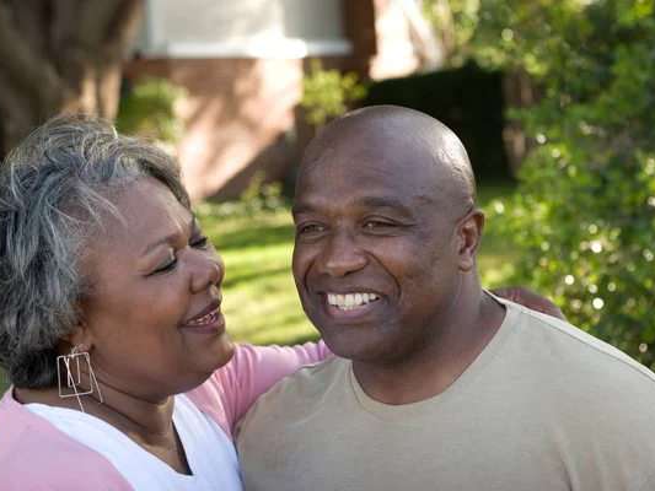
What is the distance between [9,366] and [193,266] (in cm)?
58

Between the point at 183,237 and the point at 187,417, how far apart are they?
23.8 inches

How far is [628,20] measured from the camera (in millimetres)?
4562

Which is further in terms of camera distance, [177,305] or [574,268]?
[574,268]

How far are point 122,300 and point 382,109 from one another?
0.85 m

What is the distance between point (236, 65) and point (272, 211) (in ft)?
15.4

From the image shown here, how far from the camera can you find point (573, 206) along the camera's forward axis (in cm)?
463

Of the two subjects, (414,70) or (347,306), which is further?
(414,70)

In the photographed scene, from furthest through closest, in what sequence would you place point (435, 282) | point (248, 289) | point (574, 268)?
point (248, 289) → point (574, 268) → point (435, 282)

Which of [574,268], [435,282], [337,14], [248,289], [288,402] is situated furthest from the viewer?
[337,14]

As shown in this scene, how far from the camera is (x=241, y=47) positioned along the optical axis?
19.9 m

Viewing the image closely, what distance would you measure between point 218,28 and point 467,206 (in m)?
17.8

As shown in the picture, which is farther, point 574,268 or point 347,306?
point 574,268

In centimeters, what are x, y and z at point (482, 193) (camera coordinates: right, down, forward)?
(258, -87, 1649)

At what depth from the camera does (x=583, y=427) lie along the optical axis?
230 cm

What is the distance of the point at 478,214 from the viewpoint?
255 cm

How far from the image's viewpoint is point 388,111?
2.54 meters

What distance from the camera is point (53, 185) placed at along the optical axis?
2.62m

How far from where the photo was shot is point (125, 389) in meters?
2.75

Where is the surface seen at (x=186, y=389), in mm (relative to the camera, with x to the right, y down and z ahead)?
(-398, 407, 2786)

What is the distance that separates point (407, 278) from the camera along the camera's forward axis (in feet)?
7.95

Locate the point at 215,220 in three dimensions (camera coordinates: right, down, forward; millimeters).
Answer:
(-1772, -399, 15666)

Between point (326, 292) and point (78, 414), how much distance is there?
28.8 inches
